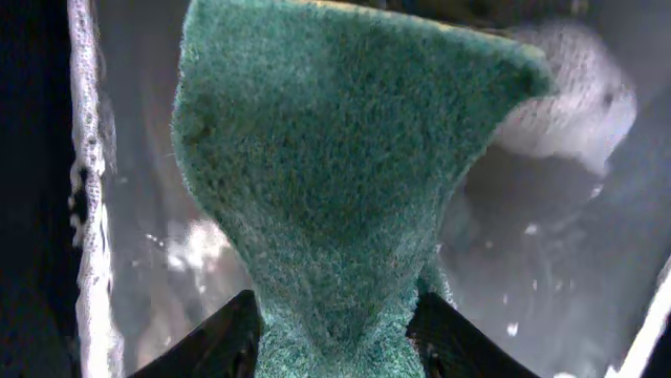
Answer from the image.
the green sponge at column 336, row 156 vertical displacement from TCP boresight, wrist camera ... 44 mm up
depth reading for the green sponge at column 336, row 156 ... 81 mm
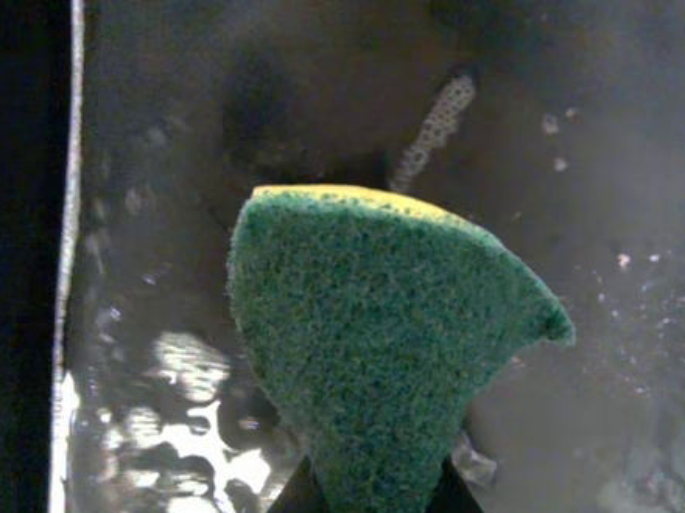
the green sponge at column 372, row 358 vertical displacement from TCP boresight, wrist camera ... 33 mm up
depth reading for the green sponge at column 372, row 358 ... 68 mm
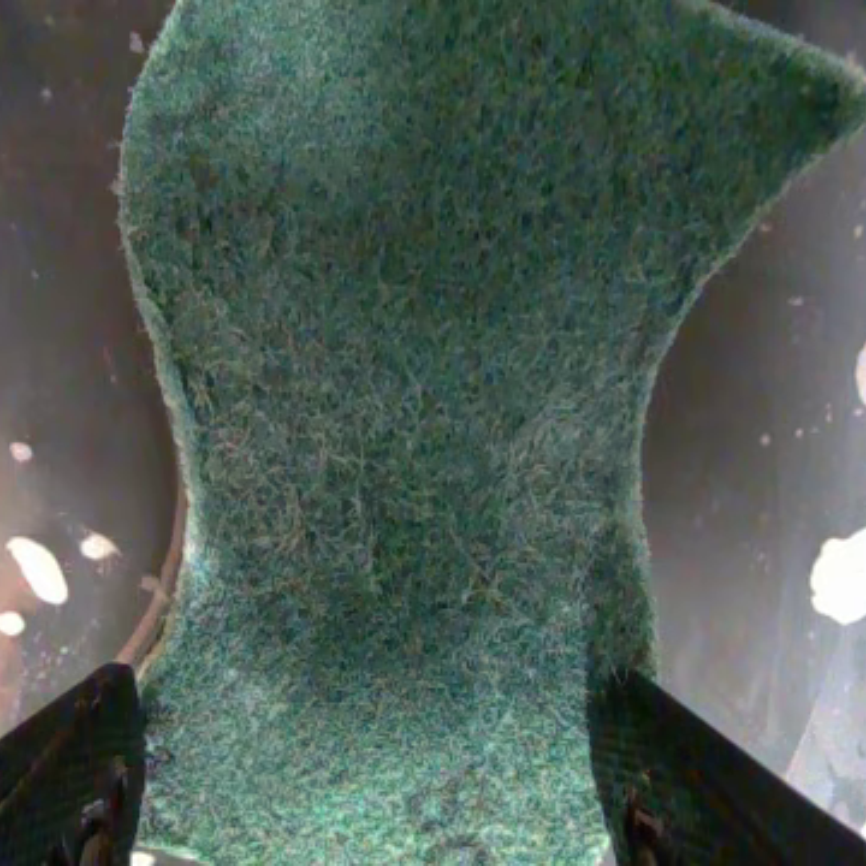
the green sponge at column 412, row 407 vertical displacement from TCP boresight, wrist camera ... 37 mm up
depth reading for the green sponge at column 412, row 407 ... 86 mm
